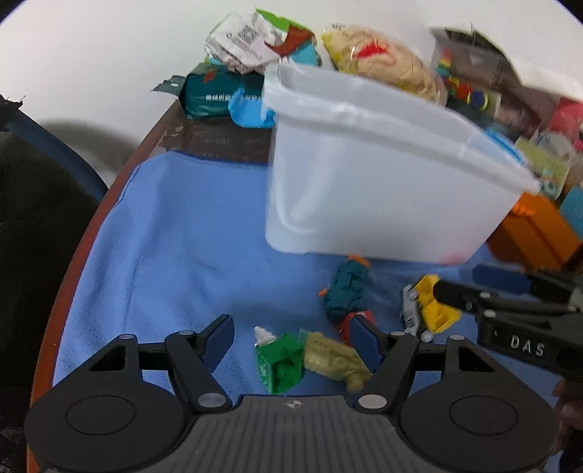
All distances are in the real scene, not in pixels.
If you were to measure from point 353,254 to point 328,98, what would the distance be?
0.629 ft

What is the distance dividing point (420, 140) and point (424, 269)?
15.5 centimetres

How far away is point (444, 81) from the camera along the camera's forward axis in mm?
553

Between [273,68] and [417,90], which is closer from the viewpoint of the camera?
[273,68]

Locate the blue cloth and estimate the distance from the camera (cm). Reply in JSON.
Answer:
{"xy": [175, 226], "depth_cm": 24.5}

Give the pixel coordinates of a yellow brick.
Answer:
[435,309]

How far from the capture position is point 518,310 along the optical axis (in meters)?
0.11

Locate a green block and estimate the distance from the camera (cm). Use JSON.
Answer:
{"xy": [279, 364], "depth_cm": 14.7}

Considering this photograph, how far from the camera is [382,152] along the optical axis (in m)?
0.17

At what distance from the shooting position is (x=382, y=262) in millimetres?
261

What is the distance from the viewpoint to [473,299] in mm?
143

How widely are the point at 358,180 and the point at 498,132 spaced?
57.6cm

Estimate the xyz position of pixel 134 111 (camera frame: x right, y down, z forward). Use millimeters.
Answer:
(-435, -406, 578)

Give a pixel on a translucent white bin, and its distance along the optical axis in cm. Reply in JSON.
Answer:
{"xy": [383, 189], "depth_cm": 19.5}

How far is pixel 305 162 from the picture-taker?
0.577 ft

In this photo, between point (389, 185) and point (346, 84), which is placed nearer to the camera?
point (389, 185)

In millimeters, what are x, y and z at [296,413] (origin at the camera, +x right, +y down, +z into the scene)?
(1, 37, 56)

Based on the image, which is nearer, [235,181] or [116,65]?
[235,181]

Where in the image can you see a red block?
(344, 332)

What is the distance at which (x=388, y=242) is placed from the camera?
244mm

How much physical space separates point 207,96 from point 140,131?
1.112ft

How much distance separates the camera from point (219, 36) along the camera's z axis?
0.30m

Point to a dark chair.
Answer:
[33,204]
